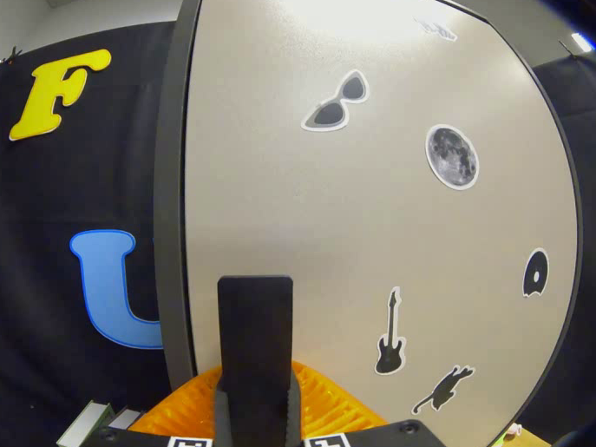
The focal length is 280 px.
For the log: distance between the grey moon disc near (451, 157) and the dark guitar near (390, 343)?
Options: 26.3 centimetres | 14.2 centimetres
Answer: 14.2 centimetres
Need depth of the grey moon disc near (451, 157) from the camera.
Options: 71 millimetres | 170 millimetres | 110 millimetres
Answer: 170 millimetres
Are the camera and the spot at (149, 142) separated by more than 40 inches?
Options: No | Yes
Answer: No
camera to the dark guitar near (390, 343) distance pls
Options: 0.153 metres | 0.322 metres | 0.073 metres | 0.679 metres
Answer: 0.153 metres
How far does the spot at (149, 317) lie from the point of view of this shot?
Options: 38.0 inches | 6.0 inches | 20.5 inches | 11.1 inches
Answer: 20.5 inches
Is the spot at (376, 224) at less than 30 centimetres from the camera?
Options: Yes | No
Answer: Yes
